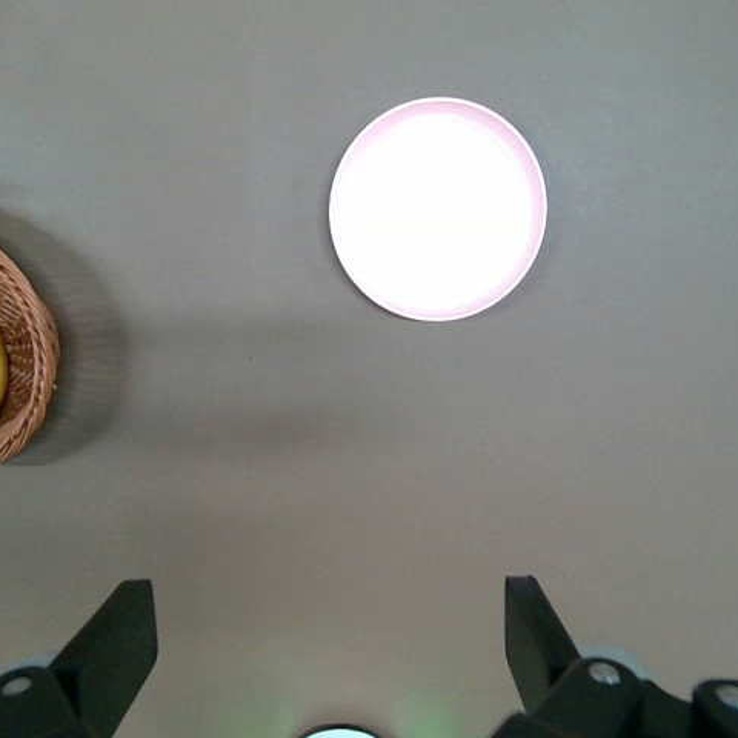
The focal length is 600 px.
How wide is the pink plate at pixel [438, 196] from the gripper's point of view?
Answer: Roughly 19.7 centimetres
